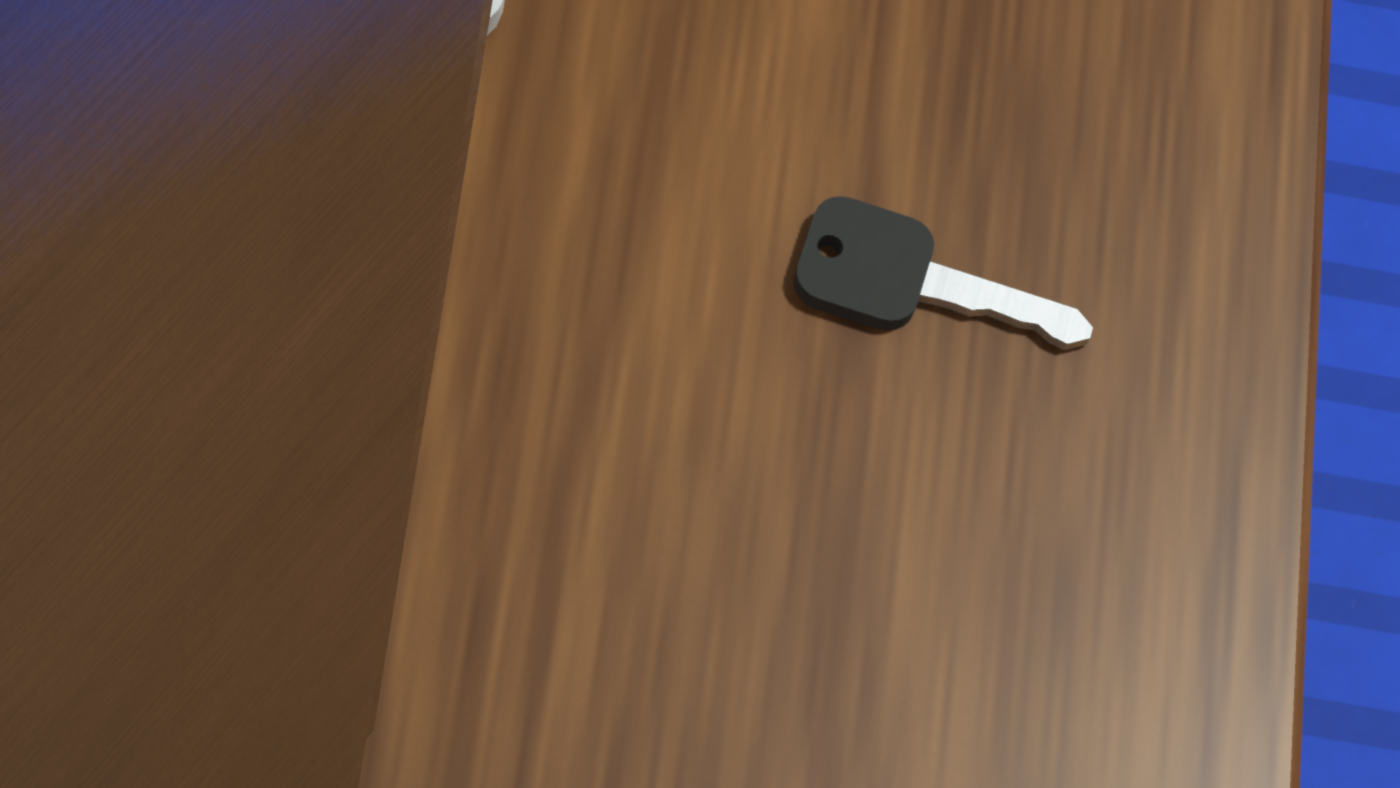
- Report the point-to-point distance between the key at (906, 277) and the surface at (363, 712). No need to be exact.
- 0.12 m
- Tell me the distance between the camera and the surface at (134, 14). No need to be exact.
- 0.27 m
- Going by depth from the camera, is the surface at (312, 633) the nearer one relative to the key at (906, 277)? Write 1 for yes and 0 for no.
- 1
